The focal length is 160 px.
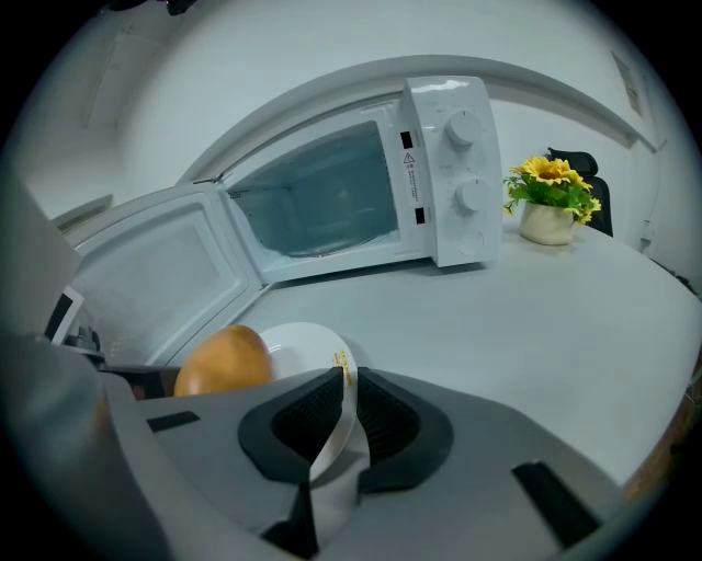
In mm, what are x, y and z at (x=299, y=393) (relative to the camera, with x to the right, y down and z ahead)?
(-25, 53, 69)

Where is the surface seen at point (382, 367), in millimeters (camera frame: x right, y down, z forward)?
(27, 74, 136)

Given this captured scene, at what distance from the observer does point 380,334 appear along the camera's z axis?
0.169 metres

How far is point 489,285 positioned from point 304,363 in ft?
0.771

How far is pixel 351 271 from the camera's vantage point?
0.316m

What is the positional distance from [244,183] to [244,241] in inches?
4.35

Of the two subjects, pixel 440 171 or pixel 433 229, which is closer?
pixel 440 171

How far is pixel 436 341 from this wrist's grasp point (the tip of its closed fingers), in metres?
0.092

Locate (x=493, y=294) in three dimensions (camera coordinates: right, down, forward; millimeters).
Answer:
(170, 12, 163)

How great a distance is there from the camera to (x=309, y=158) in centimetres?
32.0

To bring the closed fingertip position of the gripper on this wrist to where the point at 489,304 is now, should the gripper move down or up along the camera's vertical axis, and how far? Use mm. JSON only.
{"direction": "up", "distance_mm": 31}

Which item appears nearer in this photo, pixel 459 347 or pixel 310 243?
pixel 459 347

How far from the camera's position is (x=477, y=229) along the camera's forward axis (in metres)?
0.176

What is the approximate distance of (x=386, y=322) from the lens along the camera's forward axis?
181 millimetres

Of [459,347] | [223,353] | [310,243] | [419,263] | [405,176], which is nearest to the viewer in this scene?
[223,353]

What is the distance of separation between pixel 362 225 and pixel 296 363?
0.397m

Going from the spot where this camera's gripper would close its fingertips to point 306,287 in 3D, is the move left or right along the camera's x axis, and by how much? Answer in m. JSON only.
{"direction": "left", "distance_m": 0.080}

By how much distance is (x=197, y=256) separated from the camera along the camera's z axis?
0.698 feet

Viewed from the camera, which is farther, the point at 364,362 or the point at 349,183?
the point at 349,183

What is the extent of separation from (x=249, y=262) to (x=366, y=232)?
0.259 metres

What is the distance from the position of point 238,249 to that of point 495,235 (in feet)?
1.372

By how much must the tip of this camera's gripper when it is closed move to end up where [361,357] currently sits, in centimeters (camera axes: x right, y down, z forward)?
(1.6, 1.8, 4.5)

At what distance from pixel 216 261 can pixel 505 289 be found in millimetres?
437

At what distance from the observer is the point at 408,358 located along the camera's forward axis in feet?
0.442

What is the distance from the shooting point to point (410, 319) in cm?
17.3

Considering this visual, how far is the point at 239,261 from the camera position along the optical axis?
0.280 metres

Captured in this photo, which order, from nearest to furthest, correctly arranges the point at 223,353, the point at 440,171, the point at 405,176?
1. the point at 223,353
2. the point at 440,171
3. the point at 405,176
